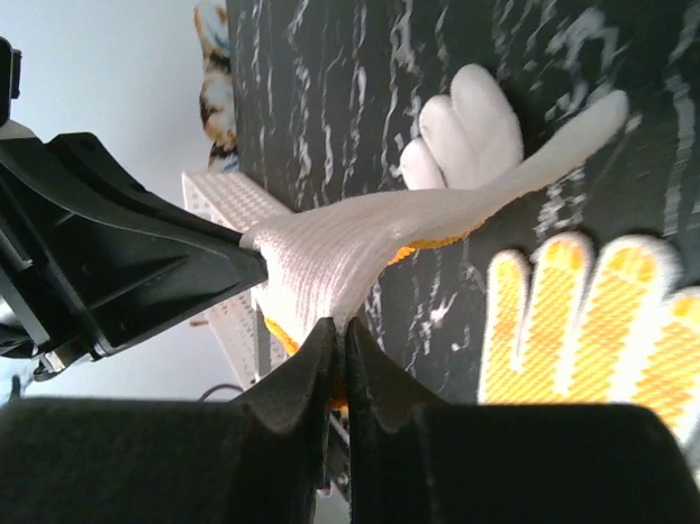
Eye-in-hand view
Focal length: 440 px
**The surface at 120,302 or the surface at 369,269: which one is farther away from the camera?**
The surface at 120,302.

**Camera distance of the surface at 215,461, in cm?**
Roughly 3.0 centimeters.

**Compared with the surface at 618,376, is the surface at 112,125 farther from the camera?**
Yes.

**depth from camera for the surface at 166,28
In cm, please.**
Roughly 60.6 centimeters.

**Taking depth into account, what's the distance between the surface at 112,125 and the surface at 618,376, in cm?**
Roughly 65.9 centimeters.

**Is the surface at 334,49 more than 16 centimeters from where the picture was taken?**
Yes.

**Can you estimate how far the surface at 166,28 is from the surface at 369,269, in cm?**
Roughly 62.0 centimeters.

